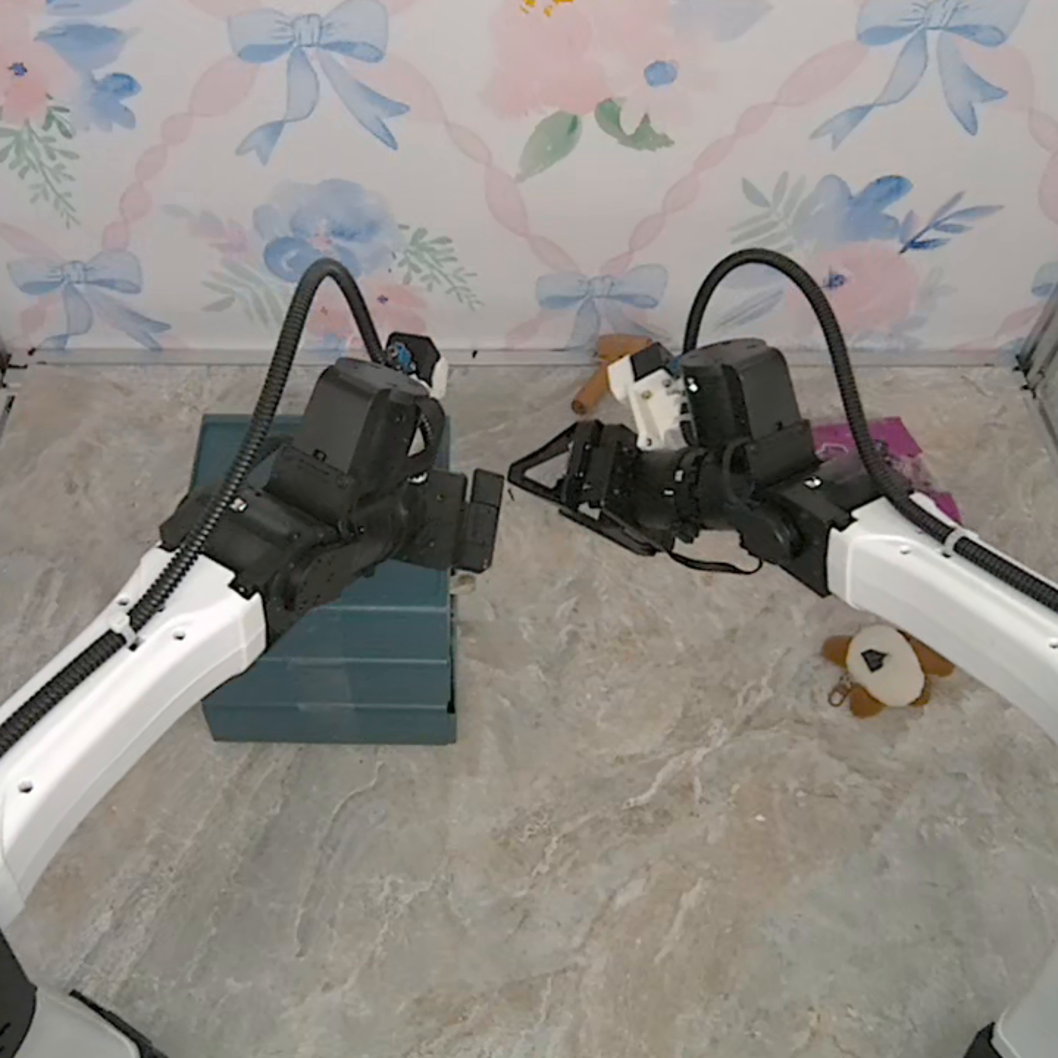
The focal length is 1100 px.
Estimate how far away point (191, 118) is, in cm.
104.6
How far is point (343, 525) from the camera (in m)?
0.595
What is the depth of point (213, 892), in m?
0.869
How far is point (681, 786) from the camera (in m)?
0.925
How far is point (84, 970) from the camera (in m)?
0.831
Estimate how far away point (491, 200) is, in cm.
112.1
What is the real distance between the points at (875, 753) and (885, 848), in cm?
8.3
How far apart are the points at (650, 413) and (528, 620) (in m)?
0.287
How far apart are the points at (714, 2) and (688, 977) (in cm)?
80.6
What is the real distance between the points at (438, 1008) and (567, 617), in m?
0.358
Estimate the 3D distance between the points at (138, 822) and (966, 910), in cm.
66.6
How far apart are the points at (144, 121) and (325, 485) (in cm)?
61.1
